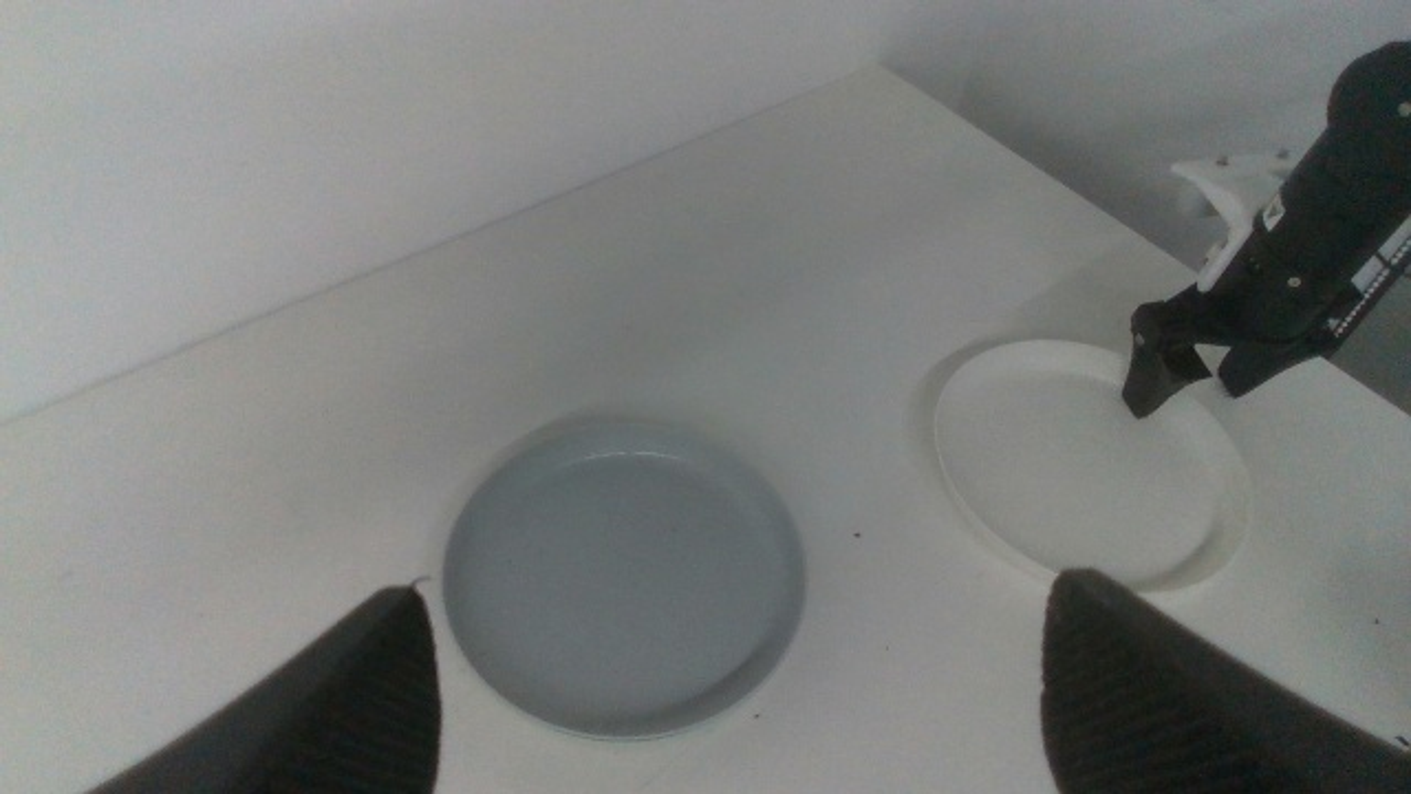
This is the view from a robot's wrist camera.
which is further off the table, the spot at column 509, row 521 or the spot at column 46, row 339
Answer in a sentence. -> The spot at column 46, row 339 is higher.
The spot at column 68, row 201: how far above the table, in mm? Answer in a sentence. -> Its height is 124 millimetres.
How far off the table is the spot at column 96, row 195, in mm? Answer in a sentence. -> Its height is 122 millimetres.
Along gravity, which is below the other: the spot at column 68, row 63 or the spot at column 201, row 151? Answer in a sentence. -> The spot at column 201, row 151 is lower.
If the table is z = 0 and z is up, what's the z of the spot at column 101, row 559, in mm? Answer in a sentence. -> It's 0 millimetres up.
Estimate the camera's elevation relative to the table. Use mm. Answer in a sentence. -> The camera is at 466 millimetres.
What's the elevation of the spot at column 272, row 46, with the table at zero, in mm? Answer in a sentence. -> It's 172 millimetres up.
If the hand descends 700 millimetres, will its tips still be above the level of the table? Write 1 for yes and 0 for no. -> 0
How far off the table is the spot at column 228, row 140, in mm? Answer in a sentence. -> Its height is 128 millimetres.
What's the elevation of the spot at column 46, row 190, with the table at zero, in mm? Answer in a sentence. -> It's 133 millimetres up.
